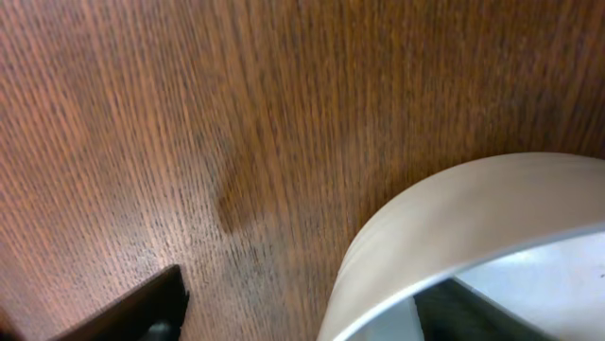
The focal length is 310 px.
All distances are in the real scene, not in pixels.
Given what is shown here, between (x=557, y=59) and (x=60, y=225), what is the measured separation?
0.164 m

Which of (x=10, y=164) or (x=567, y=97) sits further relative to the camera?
(x=10, y=164)

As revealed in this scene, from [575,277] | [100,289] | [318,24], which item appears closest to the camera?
[318,24]

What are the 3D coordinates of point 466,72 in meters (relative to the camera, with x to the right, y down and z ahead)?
(0.041, -0.025, 0.078)

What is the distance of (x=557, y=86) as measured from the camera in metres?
0.077

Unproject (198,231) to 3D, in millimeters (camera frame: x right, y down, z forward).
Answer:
(-37, 21, 108)

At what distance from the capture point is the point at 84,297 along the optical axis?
5.06 inches

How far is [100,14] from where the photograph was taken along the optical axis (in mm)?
79

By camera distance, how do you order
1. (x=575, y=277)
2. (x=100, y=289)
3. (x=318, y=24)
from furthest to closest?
(x=100, y=289)
(x=575, y=277)
(x=318, y=24)

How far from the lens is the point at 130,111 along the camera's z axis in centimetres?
9.0

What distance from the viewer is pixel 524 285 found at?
10.5 centimetres

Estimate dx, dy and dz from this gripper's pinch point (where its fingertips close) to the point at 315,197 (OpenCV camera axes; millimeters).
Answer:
(5, -25, 2)

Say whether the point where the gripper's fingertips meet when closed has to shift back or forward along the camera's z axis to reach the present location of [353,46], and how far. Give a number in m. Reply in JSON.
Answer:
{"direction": "back", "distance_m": 0.018}

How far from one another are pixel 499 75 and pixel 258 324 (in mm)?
121

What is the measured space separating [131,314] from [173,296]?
0.020 metres

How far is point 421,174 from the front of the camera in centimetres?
9.1

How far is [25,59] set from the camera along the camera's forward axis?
0.086m

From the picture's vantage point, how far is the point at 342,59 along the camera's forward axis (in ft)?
0.259

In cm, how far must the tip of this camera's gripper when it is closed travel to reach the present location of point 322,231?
1.7

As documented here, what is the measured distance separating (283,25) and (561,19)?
66 mm

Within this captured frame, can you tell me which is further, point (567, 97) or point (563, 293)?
point (563, 293)

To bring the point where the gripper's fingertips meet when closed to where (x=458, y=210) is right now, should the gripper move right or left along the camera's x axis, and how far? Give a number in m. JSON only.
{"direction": "right", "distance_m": 0.032}

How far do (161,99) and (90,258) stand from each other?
0.075 m

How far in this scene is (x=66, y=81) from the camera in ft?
0.288

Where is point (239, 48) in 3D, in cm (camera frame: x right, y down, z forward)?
(-1.7, -3.2, 8.0)

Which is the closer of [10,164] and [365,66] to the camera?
[365,66]

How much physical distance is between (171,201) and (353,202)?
60mm
